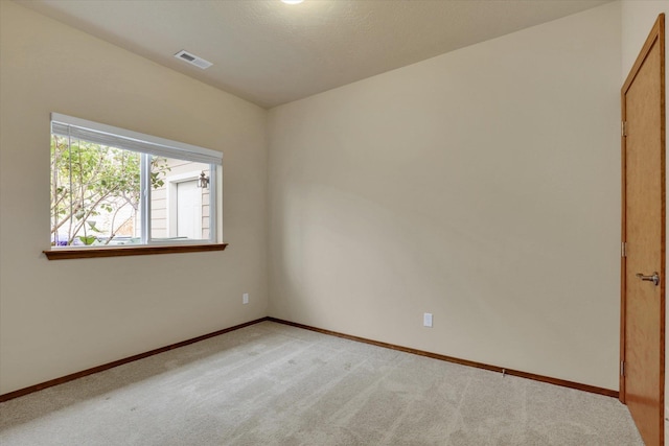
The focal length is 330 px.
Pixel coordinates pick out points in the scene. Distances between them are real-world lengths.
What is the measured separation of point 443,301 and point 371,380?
94cm

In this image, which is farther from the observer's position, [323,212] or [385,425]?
[323,212]

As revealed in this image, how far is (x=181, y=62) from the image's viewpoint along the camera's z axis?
3.02 metres

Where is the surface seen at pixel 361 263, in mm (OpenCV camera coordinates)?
(278, 425, 3398)

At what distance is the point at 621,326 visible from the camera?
219 cm

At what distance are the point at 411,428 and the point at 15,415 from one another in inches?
96.4

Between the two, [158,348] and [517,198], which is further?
[158,348]

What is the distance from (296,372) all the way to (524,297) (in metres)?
1.90

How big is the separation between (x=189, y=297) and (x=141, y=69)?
7.25 ft

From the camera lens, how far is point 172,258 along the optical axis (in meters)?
3.22

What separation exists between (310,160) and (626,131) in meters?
2.75

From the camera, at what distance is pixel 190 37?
8.57 ft

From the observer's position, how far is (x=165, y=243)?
3.23 metres

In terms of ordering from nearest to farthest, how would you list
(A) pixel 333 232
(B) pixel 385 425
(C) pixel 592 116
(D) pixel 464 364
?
(B) pixel 385 425 < (C) pixel 592 116 < (D) pixel 464 364 < (A) pixel 333 232

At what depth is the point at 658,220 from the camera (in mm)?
1558

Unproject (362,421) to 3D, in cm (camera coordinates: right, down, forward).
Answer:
(17, 121, 198)

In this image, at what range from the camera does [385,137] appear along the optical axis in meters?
3.24

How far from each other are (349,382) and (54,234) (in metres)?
2.54

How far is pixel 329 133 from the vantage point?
365cm

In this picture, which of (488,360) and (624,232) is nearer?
(624,232)

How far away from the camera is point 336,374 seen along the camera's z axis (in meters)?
2.61

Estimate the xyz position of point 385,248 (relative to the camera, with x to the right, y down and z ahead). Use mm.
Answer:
(502, 249, 3230)

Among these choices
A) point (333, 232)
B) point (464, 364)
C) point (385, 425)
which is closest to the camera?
point (385, 425)
